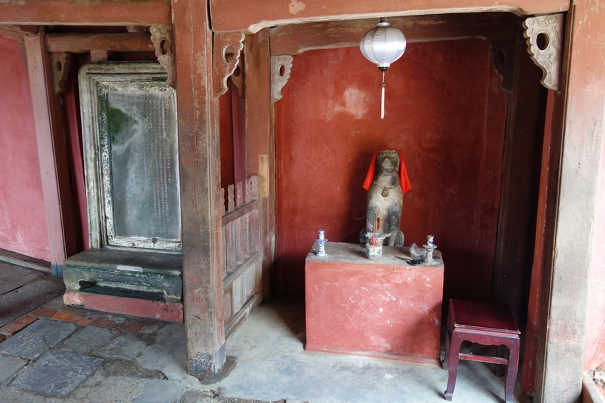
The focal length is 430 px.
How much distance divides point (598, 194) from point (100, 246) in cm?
496

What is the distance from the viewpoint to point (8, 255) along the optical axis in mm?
6199

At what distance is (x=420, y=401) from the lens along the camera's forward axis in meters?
3.24

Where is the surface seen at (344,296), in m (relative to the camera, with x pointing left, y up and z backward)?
(-0.37, -0.83, -3.79)

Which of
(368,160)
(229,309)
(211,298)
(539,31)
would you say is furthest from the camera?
(368,160)

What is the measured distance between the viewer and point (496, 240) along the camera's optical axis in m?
4.50

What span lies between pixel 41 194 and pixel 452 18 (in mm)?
5413

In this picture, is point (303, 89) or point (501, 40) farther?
point (303, 89)

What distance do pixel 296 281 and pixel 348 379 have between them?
6.21 ft

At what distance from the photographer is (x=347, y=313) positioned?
12.5 ft

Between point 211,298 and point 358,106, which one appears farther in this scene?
point 358,106

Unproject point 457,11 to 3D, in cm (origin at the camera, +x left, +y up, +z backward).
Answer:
(-101, 124, -282)

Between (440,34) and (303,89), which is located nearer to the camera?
(440,34)

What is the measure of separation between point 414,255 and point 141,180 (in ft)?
10.3

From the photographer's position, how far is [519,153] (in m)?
4.00

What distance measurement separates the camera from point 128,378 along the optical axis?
11.5 ft

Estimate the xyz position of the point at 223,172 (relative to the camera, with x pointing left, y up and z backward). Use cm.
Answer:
(95, 35, -521)

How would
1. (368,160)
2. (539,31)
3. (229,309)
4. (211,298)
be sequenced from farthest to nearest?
(368,160)
(229,309)
(211,298)
(539,31)

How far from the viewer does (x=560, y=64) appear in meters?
2.79

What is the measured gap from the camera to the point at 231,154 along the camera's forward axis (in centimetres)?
532

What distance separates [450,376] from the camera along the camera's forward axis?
3.25m

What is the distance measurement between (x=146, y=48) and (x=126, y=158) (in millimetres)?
1251

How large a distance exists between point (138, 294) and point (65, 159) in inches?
80.8
